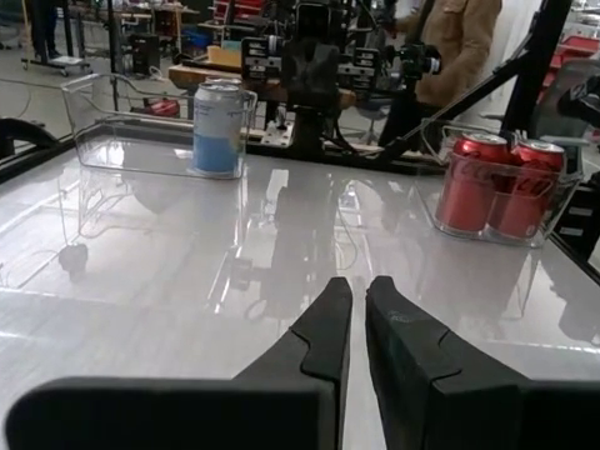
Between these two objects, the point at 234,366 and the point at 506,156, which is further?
the point at 506,156

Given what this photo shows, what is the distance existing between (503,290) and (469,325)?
0.09 m

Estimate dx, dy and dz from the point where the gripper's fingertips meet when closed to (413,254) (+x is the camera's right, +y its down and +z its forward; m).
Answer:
(0.115, 0.014, 0.355)

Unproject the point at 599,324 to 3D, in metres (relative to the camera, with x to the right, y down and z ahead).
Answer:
(0.294, 0.098, 0.376)

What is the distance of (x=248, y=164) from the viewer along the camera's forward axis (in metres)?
0.68

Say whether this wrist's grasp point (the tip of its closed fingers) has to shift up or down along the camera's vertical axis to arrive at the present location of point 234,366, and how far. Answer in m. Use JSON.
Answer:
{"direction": "down", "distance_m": 0.080}

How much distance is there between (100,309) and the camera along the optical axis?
0.33 m

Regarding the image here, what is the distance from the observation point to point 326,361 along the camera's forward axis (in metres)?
0.06

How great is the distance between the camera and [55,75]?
459.0 centimetres

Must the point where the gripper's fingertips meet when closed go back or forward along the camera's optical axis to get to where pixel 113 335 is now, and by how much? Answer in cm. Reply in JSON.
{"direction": "forward", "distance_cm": 19.7}

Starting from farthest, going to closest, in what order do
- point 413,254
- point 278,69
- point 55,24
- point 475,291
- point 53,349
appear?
point 55,24 > point 278,69 > point 413,254 > point 475,291 > point 53,349

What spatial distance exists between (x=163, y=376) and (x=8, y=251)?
0.740 ft

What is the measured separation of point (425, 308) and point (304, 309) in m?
0.12

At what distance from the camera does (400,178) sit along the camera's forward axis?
2.341 feet

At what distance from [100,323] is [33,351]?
45mm

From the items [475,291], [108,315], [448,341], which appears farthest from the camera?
[475,291]

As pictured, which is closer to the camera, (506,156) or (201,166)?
(506,156)

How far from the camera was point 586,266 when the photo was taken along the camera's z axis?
1.583ft

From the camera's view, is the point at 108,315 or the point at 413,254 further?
the point at 413,254

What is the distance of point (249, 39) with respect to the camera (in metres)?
0.54

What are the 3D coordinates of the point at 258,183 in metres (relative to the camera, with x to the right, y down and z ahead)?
(-0.061, -0.063, 0.611)

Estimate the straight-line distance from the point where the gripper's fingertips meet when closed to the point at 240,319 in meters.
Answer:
0.24

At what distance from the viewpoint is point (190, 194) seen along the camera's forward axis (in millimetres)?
551

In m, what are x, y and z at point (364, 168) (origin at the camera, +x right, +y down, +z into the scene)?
(0.119, -0.104, 0.739)

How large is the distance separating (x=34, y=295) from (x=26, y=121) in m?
0.37

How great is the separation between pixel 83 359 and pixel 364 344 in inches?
7.96

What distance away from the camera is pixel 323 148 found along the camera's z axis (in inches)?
28.97
